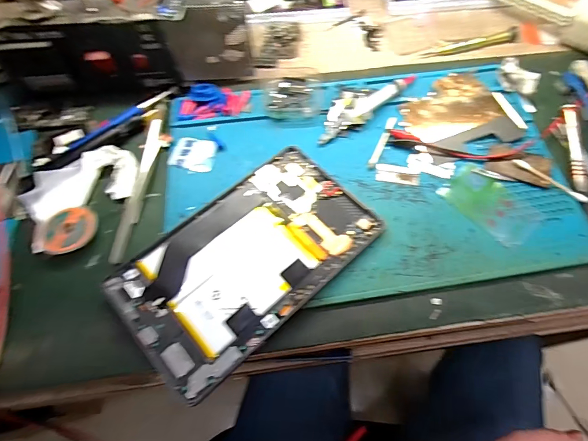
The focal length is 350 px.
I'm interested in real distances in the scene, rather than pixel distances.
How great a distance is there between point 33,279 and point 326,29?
0.412 m

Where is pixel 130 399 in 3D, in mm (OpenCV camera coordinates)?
(-399, 445, 919)

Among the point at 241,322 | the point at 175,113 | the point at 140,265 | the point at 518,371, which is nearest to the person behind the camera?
the point at 241,322

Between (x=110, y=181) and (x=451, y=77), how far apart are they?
1.223 ft

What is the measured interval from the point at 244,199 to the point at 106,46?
0.646ft

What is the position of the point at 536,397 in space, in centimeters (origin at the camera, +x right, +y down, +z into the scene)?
(34.7, 25.3, 46.3)

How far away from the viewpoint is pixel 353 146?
35.2 cm

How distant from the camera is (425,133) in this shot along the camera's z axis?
1.151 ft

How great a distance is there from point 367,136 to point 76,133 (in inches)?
11.70

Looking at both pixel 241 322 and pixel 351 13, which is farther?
pixel 351 13

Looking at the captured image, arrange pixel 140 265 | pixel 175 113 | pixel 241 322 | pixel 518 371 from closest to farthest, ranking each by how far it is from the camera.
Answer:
pixel 241 322 → pixel 140 265 → pixel 175 113 → pixel 518 371

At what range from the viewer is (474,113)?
0.355 meters

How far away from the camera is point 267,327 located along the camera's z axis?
0.270 metres

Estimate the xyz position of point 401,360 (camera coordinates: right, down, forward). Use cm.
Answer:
(30.7, 39.8, 96.0)

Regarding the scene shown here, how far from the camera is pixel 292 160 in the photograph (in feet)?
1.135

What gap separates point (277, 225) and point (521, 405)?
43.6cm

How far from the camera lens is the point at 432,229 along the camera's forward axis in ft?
0.997

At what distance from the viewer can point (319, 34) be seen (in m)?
0.441

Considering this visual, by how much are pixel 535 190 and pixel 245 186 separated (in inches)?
10.88

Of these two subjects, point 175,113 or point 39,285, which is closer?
point 39,285

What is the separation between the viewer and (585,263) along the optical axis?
27.4cm

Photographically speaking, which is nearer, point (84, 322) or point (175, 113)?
point (84, 322)

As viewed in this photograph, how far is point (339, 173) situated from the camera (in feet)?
1.096
